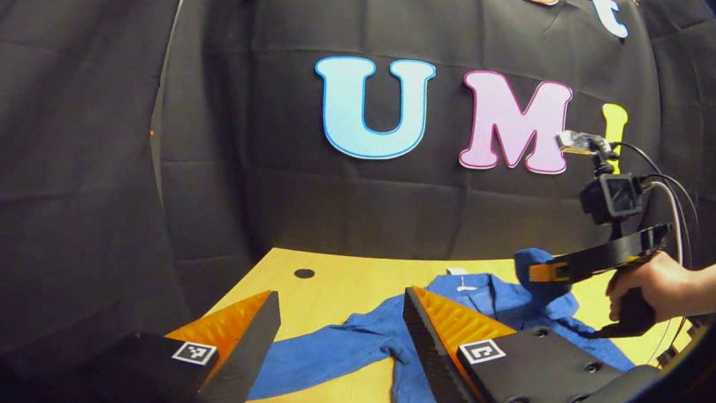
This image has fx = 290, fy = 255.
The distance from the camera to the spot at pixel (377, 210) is 834 mm.
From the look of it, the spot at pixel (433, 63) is 696 mm from the camera.
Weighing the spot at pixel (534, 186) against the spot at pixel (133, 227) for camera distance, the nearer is the spot at pixel (133, 227).
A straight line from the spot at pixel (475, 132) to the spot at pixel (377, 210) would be 384 mm long.
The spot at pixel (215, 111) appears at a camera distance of 754 mm.
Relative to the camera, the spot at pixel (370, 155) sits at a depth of 776 mm.
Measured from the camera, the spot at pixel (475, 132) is 730 mm away.
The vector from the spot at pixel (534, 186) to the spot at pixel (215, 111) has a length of 1020 mm.
